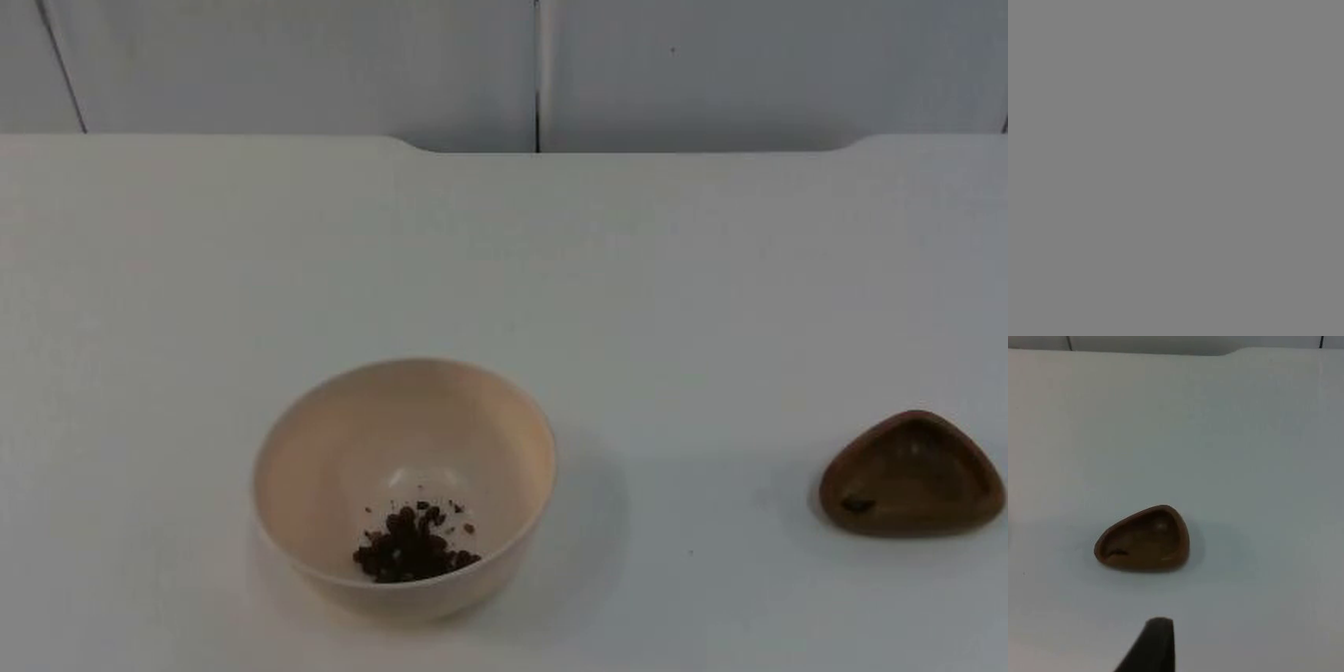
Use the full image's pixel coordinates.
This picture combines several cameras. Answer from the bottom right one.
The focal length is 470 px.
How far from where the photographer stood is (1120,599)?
441mm

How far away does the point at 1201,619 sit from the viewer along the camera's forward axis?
420mm

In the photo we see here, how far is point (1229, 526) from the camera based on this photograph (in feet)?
1.613

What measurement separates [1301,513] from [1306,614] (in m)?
0.123

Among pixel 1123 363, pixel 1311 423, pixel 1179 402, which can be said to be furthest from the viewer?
pixel 1123 363

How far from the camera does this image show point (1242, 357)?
71.0 centimetres

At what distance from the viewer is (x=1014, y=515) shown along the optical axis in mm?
523

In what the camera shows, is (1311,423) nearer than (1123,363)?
Yes

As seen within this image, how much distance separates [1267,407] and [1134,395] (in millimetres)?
185

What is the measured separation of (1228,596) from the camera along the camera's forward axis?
0.435 m

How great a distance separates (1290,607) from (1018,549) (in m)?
0.280

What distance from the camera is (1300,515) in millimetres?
495

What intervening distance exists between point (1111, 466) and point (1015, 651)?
0.242 metres

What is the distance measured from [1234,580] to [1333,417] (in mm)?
284

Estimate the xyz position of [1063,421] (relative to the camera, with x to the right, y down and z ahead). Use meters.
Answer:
(-0.148, -0.109, 0.633)

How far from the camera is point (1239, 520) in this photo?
1.629ft

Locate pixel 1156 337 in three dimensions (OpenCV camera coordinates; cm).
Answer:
(-3.0, -25.8, 74.1)

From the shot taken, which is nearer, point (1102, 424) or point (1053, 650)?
point (1053, 650)

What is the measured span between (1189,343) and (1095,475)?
30.6cm

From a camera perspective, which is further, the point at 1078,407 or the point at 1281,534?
the point at 1078,407

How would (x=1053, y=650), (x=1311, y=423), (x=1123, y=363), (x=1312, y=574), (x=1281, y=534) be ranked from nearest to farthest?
1. (x=1053, y=650)
2. (x=1312, y=574)
3. (x=1281, y=534)
4. (x=1311, y=423)
5. (x=1123, y=363)

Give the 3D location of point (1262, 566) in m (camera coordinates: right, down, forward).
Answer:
(0.085, 0.062, 0.454)

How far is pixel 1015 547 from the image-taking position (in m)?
0.493
